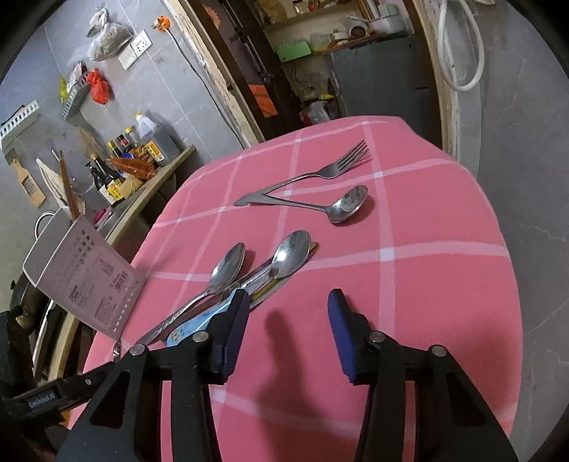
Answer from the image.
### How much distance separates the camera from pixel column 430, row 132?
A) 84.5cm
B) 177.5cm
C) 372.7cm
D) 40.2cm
A

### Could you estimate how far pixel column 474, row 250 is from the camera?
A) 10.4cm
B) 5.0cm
A

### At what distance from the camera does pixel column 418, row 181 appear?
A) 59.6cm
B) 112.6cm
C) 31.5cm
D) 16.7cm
D

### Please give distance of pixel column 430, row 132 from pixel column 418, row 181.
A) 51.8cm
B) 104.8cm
B

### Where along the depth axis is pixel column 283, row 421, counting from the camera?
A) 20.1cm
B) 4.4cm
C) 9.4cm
C

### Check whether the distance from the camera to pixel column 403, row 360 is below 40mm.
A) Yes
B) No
B

